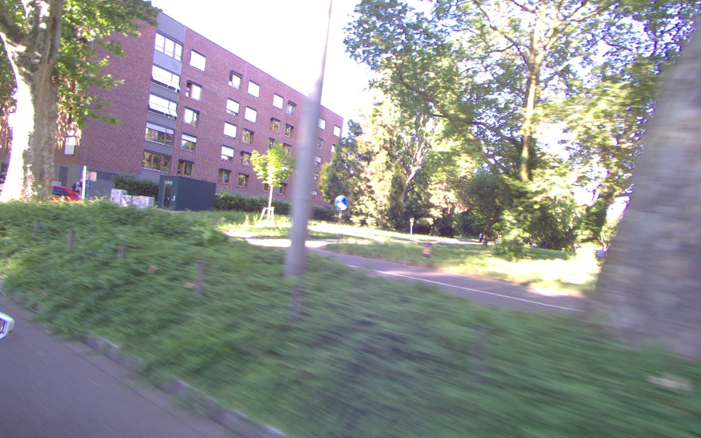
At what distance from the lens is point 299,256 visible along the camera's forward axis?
4.99 m

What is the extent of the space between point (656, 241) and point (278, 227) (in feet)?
61.6

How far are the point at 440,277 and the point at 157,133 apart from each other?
4404 centimetres

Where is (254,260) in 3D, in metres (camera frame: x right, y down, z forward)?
(-1.58, 0.50, 5.86)

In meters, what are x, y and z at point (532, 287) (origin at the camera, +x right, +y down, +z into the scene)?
(5.37, 1.69, 10.71)

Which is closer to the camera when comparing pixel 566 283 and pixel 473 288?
pixel 473 288

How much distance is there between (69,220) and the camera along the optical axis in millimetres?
7466

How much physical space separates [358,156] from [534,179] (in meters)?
22.2

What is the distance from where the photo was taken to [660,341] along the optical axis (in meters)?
2.99

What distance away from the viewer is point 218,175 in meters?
47.7

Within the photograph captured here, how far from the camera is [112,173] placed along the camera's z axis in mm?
36727

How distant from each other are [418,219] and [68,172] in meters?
38.3

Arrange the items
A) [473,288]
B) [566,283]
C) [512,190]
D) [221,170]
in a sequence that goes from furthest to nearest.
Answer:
[221,170], [512,190], [566,283], [473,288]

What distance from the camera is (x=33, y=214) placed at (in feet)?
23.5

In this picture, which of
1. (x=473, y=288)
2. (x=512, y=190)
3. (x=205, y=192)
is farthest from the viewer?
(x=205, y=192)

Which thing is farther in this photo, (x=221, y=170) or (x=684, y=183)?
(x=221, y=170)

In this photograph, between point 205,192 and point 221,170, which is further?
point 221,170

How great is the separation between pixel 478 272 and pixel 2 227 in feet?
39.7

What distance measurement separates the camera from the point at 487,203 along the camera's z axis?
35087mm

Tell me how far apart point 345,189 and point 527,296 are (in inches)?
1277

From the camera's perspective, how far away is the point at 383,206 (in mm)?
40749

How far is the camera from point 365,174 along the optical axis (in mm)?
39715

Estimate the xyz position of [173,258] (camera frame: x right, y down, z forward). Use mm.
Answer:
(-2681, 427, 5401)
